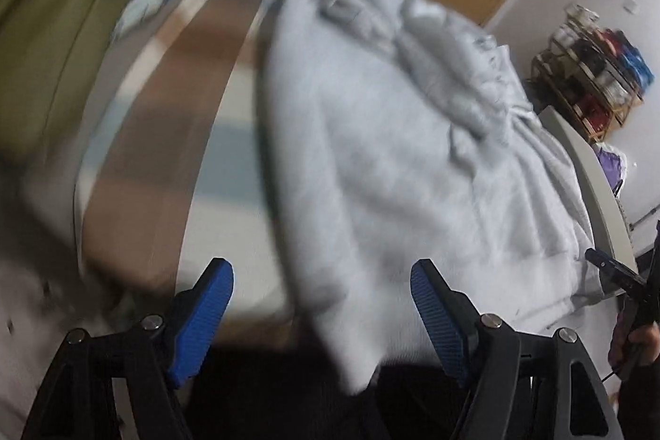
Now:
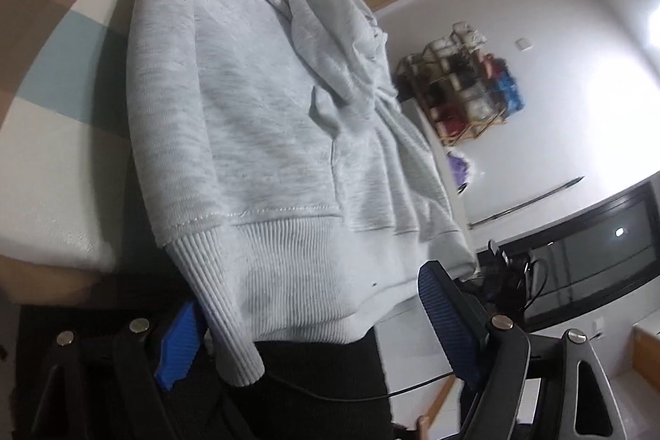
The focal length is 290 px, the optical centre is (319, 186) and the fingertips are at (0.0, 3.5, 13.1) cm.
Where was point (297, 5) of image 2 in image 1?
[412, 53]
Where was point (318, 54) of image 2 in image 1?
[446, 95]
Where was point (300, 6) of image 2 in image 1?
[415, 53]
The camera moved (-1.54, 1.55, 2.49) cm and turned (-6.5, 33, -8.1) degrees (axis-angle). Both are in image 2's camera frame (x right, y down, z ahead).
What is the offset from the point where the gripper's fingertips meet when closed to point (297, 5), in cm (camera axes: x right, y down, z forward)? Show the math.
In image 1: (412, 53)
Lens distortion: too large to triangulate
Estimated depth ≈ 25.8 cm
Right of the camera ≈ -2.3 cm
Down from the camera ≈ -18.8 cm
Offset = (right, down, depth) − fingertips = (-2.3, -18.8, 25.8) − (0.0, 3.5, 13.1) = (-2.3, -22.3, 12.7) cm
Between the fingers? no
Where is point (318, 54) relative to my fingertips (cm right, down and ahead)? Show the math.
In image 1: (446, 95)
Lens distortion: too large to triangulate
Estimated depth ≈ 26.1 cm
Right of the camera ≈ -0.1 cm
Down from the camera ≈ -12.8 cm
Offset = (right, down, depth) − fingertips = (-0.1, -12.8, 26.1) − (0.0, 3.5, 13.1) = (-0.1, -16.3, 13.0) cm
Between the fingers? no
